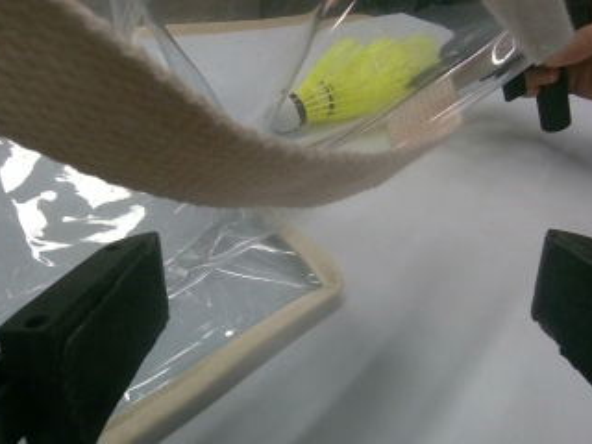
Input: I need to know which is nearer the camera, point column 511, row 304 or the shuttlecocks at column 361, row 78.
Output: point column 511, row 304
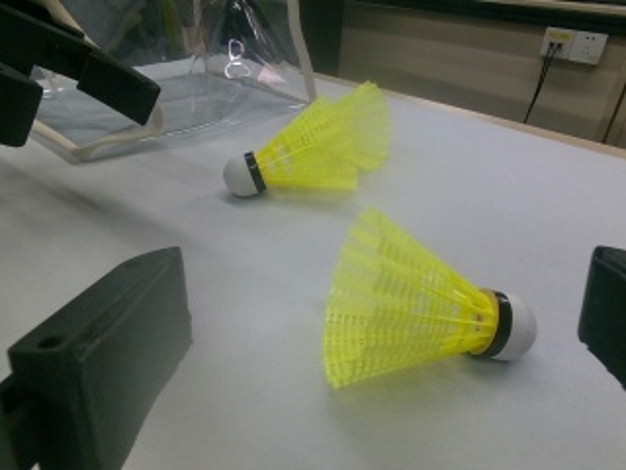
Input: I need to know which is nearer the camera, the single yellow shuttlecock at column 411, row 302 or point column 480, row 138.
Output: the single yellow shuttlecock at column 411, row 302
